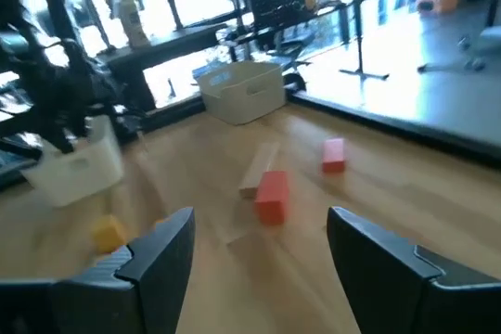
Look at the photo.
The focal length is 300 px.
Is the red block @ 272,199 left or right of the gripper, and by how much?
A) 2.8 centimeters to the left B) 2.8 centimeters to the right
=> B)
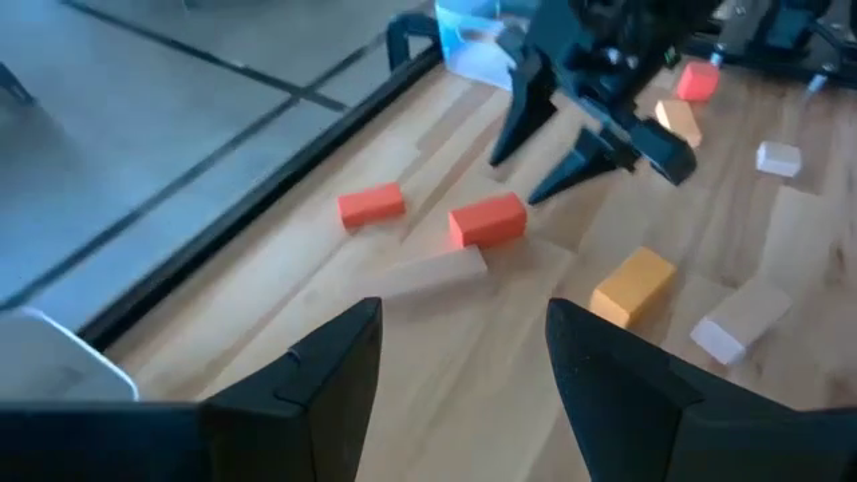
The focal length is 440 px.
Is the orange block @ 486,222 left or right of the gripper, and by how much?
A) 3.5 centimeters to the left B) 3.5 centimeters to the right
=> B)
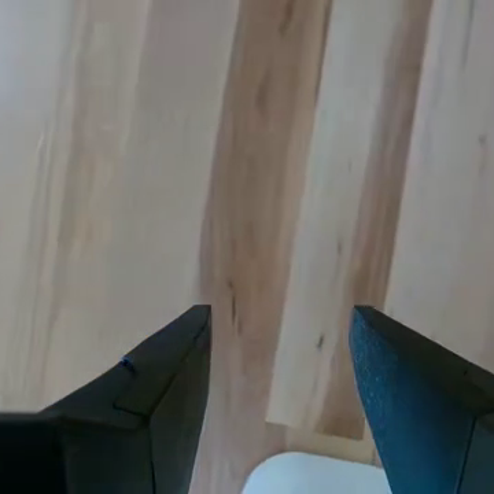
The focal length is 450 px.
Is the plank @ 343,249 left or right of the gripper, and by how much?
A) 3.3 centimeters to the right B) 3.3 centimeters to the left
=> A)
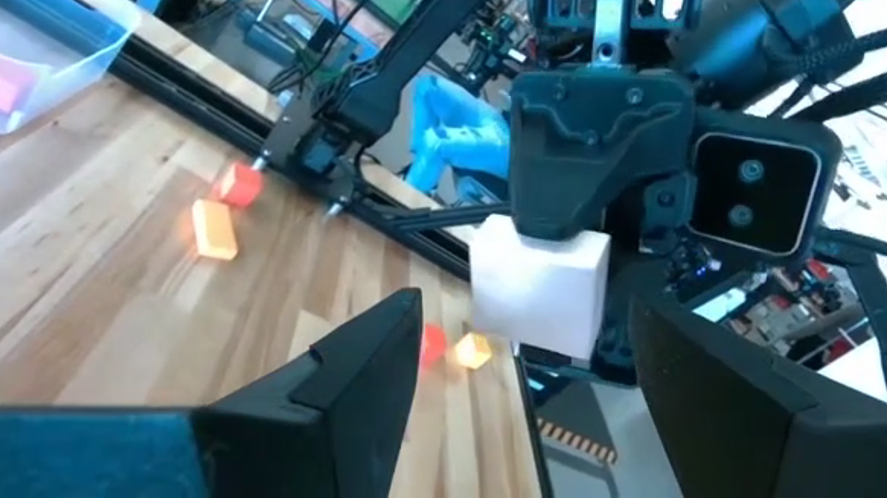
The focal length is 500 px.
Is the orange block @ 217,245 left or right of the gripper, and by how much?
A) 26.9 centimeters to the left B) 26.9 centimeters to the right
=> A)
